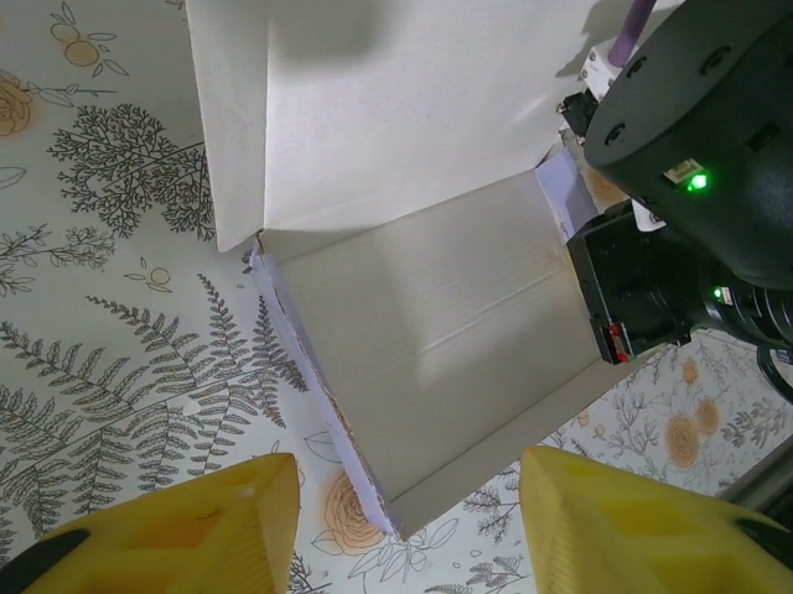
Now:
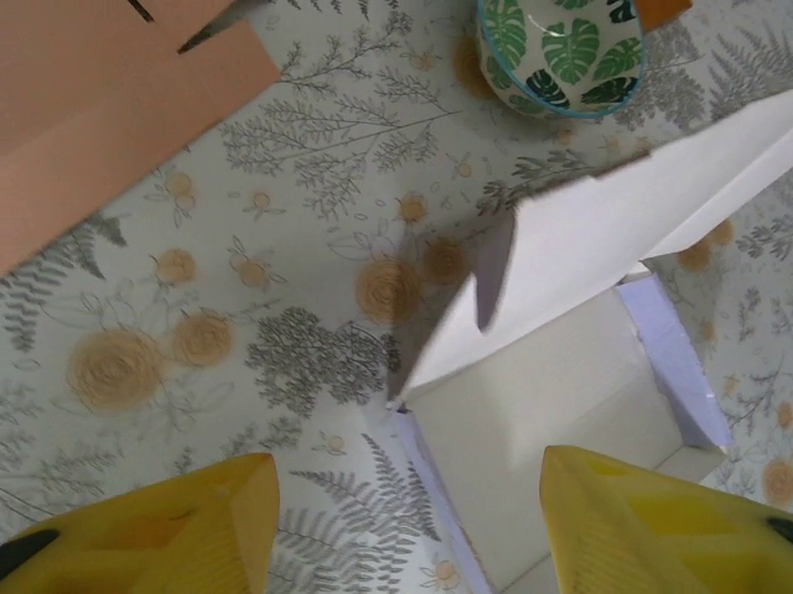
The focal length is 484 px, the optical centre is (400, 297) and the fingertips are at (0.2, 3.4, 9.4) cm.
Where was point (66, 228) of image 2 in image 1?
out of view
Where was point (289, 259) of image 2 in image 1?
[136, 49]
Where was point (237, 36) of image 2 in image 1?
out of view
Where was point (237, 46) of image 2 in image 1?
out of view
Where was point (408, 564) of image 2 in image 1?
[235, 448]
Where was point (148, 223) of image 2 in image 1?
out of view
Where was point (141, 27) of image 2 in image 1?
out of view
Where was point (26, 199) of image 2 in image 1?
out of view
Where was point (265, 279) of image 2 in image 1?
[98, 62]
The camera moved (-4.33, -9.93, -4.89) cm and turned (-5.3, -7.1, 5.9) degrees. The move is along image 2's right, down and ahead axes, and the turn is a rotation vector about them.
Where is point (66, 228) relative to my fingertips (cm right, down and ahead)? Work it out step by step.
Match in image 1: out of view, so can't triangulate
Depth ≈ 22.8 cm
Right of the camera ≈ -16.0 cm
Down from the camera ≈ -3.3 cm
From the fingertips = (right, down, depth) - fingertips = (-16.0, -3.3, 22.8) - (0.2, 3.4, 9.4) = (-16.2, -6.7, 13.4) cm
Between the fingers? no
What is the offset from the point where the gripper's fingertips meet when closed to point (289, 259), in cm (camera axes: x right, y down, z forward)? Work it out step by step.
Match in image 1: (136, 49)
Lens distortion: small
Corrected for the turn = (136, 49) rotated by (5.3, 7.1, -5.9) degrees = (173, 33)
Shift in y = 33 - 259 = -226 px
Pixels from centre = 33 - 297 = -264 px
Depth = (focal length × move down - pixels from centre × move ahead) / shift = (484 × (-9.93) - (-264) × (-4.89)) / (-226) = (-4806.12 - 1290.96) / (-226) = -6097.08 / (-226) = 27.0 cm
Right of the camera = (x - centre x) × depth / focal length = (289 - 400) × 27.0 / 484 = -6.2 cm
Down from the camera = (y - centre y) × depth / focal length = (259 - 297) × 27.0 / 484 = -2.1 cm
From the fingertips = (right, down, depth) - fingertips = (-6.2, -2.1, 27.0) - (0.2, 3.4, 9.4) = (-6.4, -5.5, 17.6) cm
Between the fingers? no
